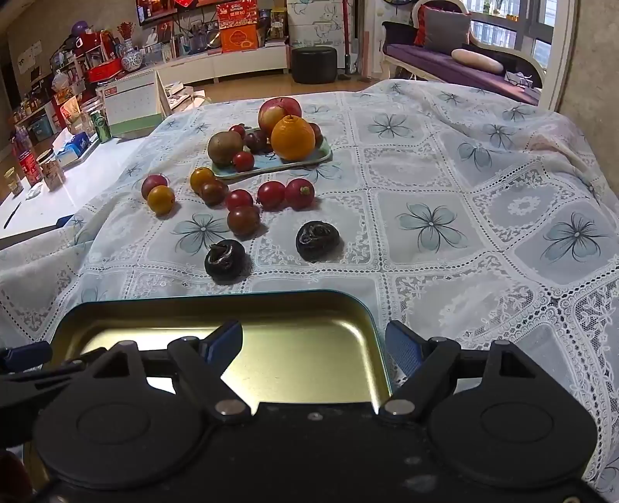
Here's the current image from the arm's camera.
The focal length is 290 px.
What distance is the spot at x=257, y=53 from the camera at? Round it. 224 cm.
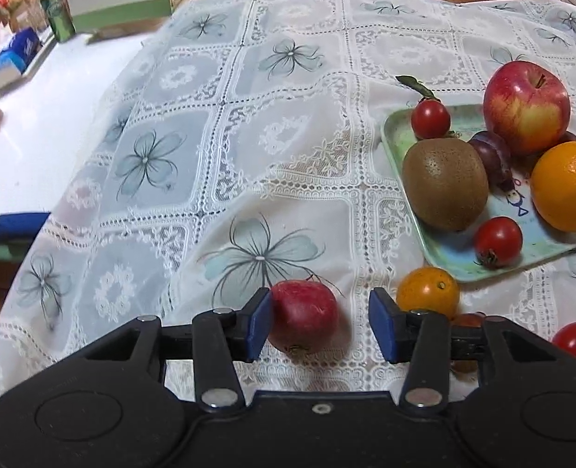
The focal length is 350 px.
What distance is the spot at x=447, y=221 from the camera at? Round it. 20 cm.
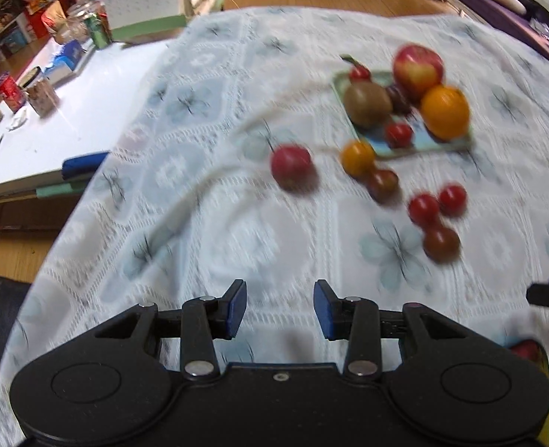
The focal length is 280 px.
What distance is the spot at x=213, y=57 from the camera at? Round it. 43 cm.
